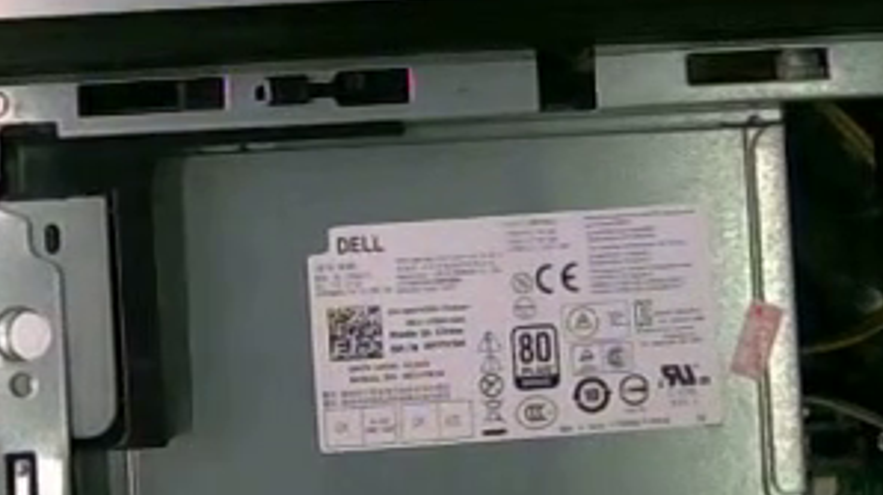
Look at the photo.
Q1. How long is the white label at <564, 321>, measured along its longest visible side, in cm? Format: JSON
A1. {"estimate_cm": 8}

Q2. How wide is the white label at <564, 321>, for grasping purposes, in cm? Format: JSON
A2. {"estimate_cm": 4}

Q3. How far into the scene is the white label at <564, 321>, counting from the camera, in cm? Format: JSON
A3. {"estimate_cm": 22}

